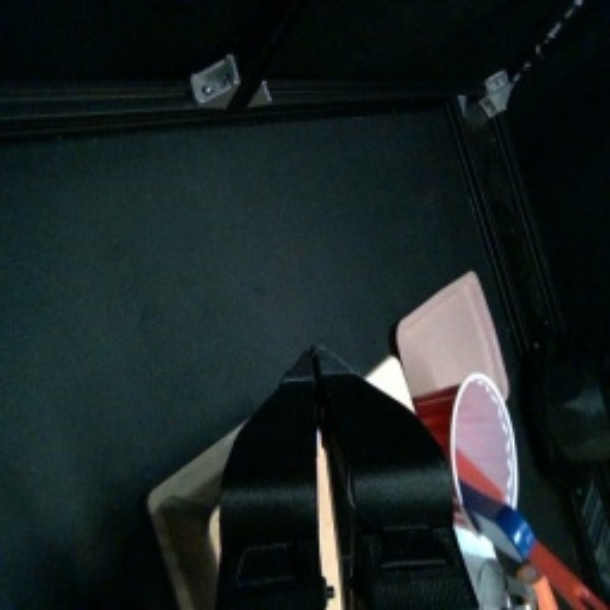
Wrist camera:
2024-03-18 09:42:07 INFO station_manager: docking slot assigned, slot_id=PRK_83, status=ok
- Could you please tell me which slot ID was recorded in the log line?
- The recorded slot ID was PRK_83.
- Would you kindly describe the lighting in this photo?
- The lighting is dim, with much of the scene in dark shadow.
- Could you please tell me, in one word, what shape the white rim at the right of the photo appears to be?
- Oval
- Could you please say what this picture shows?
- A black gripper is seen over a dark surface with a black frame around it, near a pale tray, a pinkish flat item, and a red cup-like container with a white rim holding colorful objects.
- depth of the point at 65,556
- Roughly 21.7 centimetres.
